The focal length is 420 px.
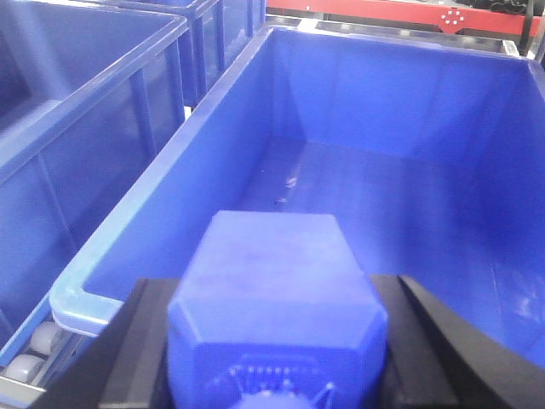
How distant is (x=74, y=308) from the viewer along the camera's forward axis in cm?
24.2

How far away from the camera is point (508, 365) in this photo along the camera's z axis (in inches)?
2.79

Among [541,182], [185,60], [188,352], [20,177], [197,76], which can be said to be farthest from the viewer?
[197,76]

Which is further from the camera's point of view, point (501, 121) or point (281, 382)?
point (501, 121)

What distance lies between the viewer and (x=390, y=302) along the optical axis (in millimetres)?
98

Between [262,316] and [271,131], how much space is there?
0.592 meters

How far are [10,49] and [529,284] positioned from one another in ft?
2.654

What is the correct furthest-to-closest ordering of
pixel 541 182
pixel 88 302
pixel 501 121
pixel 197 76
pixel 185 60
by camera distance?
pixel 197 76, pixel 185 60, pixel 501 121, pixel 541 182, pixel 88 302

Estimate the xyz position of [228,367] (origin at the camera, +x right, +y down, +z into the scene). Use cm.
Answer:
(-0.7, 2.9, 6.8)

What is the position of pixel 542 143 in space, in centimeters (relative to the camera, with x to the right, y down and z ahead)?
(27.1, -4.7, 42.5)

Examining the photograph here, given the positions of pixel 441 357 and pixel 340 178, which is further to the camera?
pixel 340 178

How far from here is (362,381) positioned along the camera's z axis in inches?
2.82

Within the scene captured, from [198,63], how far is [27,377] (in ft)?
1.611

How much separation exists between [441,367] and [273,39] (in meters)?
0.555

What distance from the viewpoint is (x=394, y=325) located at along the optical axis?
0.089 metres

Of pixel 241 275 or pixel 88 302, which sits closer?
pixel 241 275

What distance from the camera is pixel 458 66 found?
0.545 meters

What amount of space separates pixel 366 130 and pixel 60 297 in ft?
1.594

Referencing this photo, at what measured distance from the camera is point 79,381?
0.070m

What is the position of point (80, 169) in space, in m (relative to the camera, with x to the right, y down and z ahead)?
(-0.198, -0.022, 0.438)

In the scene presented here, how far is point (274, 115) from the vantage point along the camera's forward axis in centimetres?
64.4

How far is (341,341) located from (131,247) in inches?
10.12

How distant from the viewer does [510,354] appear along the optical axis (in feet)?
0.243
